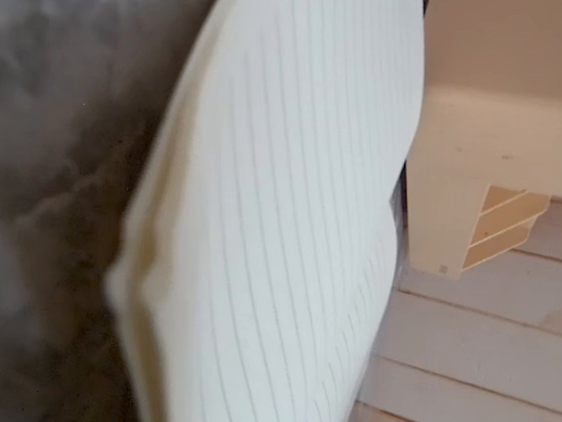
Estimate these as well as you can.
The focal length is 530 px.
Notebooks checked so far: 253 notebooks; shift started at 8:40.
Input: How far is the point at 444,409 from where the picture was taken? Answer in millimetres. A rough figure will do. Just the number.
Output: 556
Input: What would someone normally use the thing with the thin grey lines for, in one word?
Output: Writing
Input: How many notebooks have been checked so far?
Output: 253 notebooks
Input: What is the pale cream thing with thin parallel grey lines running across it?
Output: It is lined paper.
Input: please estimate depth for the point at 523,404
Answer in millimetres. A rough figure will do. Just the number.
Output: 546
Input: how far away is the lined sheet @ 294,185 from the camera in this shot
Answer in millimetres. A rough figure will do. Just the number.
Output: 117
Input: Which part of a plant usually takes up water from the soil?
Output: The roots
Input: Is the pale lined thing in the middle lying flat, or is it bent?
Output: It is bent into a curve.
